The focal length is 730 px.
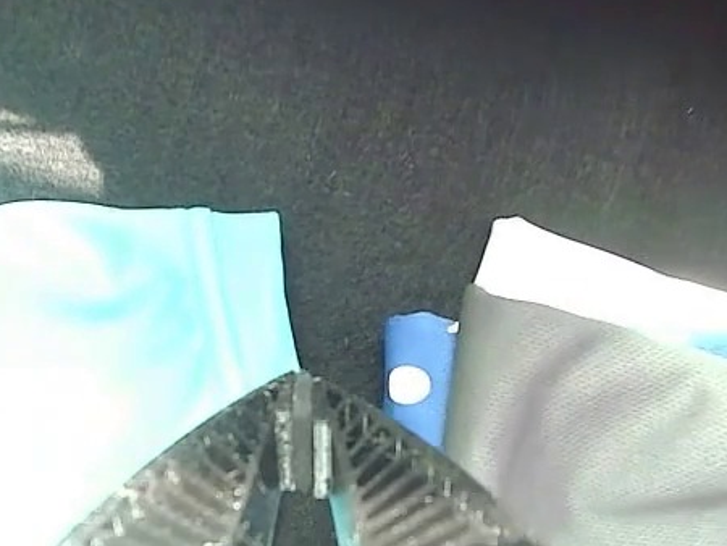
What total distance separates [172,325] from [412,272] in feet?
0.24

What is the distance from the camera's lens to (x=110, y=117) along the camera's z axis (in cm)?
21.4

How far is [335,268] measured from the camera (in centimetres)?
22.2

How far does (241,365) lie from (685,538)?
12.5 centimetres

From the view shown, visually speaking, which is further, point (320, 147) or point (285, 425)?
point (320, 147)

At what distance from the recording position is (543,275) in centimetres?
20.9

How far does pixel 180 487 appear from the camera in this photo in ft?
0.33

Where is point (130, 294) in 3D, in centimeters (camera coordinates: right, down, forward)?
(-6.6, 0.6, 20.4)

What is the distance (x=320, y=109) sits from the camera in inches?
8.72

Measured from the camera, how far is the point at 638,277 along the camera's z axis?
21.3 centimetres

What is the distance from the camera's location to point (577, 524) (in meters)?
0.19

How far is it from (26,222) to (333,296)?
8.9cm

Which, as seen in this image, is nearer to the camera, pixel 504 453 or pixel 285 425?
pixel 285 425

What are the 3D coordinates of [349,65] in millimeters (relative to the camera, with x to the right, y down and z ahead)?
(-4, -63, 222)

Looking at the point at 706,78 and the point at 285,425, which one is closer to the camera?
the point at 285,425

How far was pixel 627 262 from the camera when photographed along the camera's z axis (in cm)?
21.7

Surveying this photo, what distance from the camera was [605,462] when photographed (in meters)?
0.19

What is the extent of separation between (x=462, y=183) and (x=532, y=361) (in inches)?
2.56

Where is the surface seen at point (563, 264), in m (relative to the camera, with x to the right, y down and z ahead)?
(0.057, -0.002, 0.211)

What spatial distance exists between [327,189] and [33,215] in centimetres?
8.4

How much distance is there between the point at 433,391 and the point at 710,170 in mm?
118
